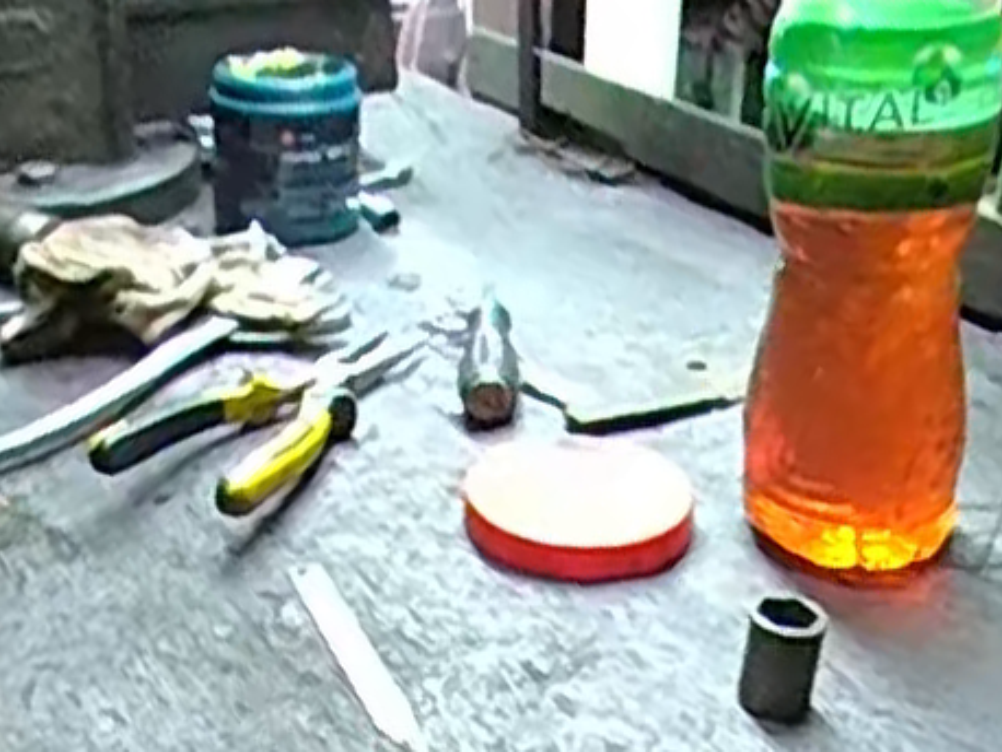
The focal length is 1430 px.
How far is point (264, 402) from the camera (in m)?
0.637
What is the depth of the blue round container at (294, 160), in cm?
87.9
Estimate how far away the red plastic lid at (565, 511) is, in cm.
56.9
